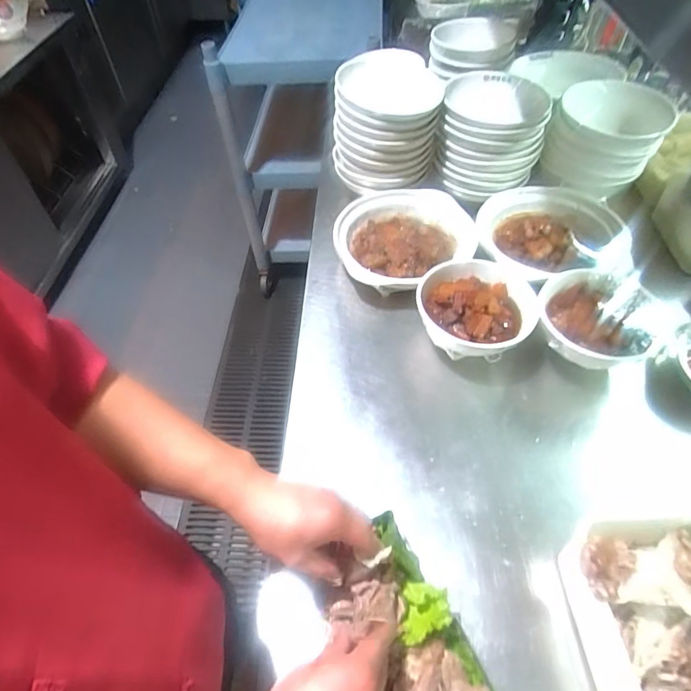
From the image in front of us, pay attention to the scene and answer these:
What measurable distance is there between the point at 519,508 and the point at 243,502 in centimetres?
36.6

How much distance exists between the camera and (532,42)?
3.781 ft

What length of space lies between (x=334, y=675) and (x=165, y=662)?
12.7 cm

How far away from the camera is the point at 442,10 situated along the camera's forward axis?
1446mm

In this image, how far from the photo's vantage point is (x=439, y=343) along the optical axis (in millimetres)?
693

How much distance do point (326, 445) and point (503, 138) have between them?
0.628m

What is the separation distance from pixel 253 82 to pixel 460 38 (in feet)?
2.009

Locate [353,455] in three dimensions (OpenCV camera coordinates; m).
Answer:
(0.010, 0.152, 0.633)

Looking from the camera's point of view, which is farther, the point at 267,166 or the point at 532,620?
the point at 267,166

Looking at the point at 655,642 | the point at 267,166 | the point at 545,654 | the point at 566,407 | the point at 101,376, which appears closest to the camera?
the point at 101,376

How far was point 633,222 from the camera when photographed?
39.37 inches

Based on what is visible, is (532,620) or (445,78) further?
(445,78)

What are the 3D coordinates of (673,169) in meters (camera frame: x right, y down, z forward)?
(0.645, -0.346, 0.901)

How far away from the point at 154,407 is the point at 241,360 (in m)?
1.409

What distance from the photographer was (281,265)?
1.944m

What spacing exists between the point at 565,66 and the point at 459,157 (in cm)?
47.2

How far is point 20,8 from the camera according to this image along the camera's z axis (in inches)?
69.22

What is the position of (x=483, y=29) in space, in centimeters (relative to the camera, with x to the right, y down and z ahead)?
(30.2, -69.4, 100.6)

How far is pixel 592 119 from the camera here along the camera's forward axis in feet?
3.036

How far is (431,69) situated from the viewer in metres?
0.950

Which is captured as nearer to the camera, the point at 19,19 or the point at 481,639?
the point at 481,639

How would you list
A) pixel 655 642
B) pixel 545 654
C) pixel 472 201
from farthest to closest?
pixel 472 201 → pixel 545 654 → pixel 655 642

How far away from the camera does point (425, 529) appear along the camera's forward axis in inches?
22.49
